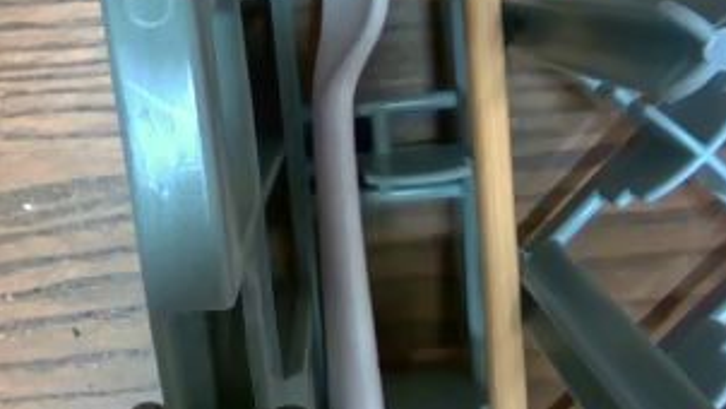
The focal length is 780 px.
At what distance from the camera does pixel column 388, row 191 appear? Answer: about 6.4 in
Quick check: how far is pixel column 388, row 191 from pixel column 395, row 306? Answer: about 1.4 in
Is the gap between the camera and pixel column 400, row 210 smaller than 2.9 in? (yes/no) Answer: no
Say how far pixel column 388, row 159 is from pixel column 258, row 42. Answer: about 1.4 in
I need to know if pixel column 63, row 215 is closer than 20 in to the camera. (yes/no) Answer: yes
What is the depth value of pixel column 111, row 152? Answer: about 7.0 in
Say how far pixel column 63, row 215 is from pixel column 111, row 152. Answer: about 0.8 in
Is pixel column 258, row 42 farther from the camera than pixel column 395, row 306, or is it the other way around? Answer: pixel column 395, row 306
